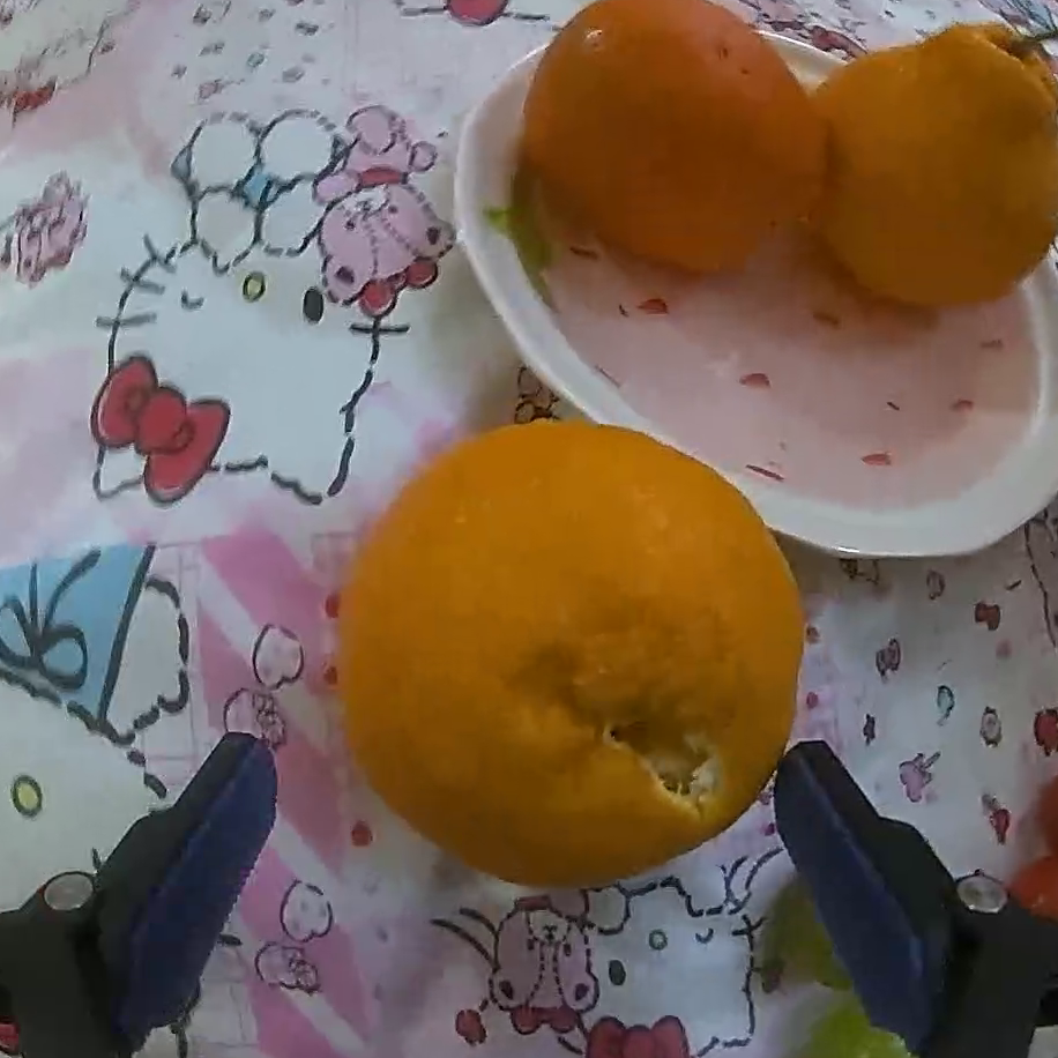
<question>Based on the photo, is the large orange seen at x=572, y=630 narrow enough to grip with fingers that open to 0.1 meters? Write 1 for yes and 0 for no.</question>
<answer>1</answer>
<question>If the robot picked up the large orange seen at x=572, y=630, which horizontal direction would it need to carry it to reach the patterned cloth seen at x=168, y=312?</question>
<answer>Left.</answer>
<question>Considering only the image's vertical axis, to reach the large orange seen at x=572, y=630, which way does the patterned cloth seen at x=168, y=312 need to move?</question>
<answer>Down.</answer>
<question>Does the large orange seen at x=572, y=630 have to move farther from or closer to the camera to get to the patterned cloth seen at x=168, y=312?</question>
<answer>Farther.</answer>
